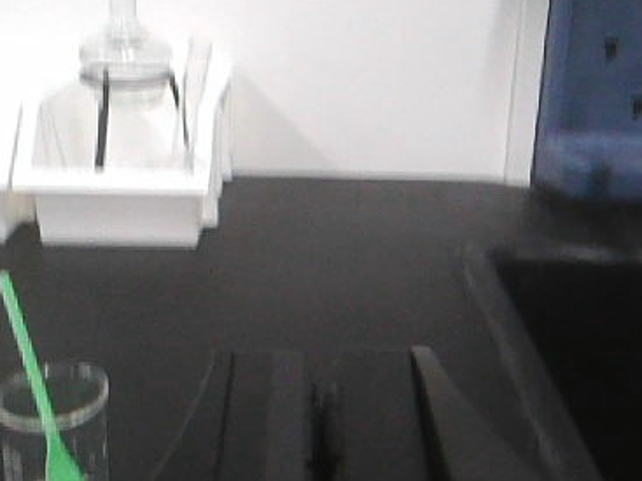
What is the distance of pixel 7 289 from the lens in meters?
0.411

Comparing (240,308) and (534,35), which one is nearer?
(240,308)

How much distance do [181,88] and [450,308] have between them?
337mm

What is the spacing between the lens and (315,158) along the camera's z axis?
2.973 ft

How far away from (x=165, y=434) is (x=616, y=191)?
1.641 ft

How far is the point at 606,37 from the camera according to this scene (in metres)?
0.831

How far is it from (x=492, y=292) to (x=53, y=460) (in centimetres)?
35.8

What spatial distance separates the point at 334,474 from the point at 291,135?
81.7 centimetres

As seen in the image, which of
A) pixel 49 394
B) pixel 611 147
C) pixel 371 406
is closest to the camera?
pixel 371 406

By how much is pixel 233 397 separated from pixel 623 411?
0.709 metres

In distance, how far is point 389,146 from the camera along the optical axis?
0.902 meters

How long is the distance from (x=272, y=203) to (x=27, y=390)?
428 millimetres

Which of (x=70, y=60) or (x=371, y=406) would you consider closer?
(x=371, y=406)

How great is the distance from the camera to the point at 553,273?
71.0 cm

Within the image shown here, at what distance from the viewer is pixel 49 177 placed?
0.677m

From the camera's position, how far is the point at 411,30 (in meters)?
0.859

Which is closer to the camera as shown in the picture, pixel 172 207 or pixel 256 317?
pixel 256 317

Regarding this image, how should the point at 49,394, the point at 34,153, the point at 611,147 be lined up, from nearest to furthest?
the point at 49,394 < the point at 34,153 < the point at 611,147

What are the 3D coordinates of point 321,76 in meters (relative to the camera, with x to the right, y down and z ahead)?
(0.000, -0.169, 0.876)

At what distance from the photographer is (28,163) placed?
26.83 inches

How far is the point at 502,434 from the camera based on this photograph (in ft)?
1.543

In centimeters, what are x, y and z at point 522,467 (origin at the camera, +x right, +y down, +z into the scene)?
(2.1, 2.3, 9.1)

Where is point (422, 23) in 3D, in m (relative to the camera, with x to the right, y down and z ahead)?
(0.102, -0.218, 0.857)
